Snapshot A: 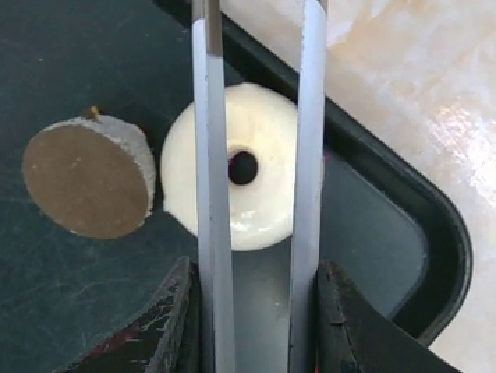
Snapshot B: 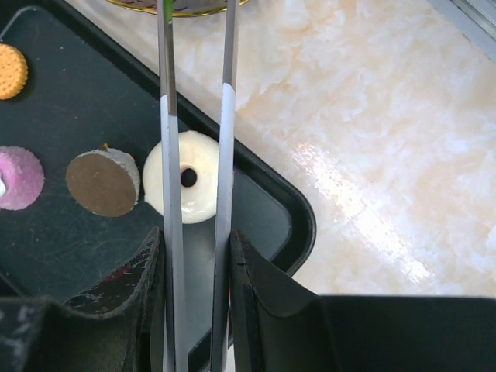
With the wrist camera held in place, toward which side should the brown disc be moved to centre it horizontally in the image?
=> Right
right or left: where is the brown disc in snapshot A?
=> Left
